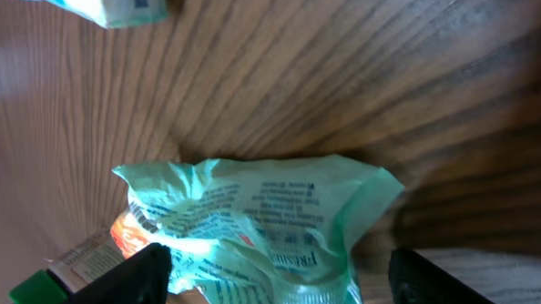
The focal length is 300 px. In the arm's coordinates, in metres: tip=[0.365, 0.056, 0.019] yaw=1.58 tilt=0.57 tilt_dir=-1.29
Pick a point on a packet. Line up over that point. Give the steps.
Packet: pixel (261, 222)
Spot straight below the gripper: (285, 260)
Error right in the image ≈ -0.012 m
Error up in the image ≈ 0.007 m
Image right, in the arm's axes = (cos(yaw), sin(yaw)) = (cos(1.58), sin(1.58)) = (-0.009, 1.000)
Image up, in the arm's axes = (-sin(yaw), cos(yaw)) = (-1.000, -0.009)
Move = error right × image right + error up × image up = -0.012 × (-0.009, 1.000) + 0.007 × (-1.000, -0.009) = (-0.007, -0.012) m
Goal = tip + move = (0.365, 0.056) + (-0.007, -0.012) = (0.358, 0.044) m
Length of the move = √((-0.007)² + (-0.012)²) = 0.014 m
Lined up before the move (within 0.02 m)? 0.014 < 0.02, so yes
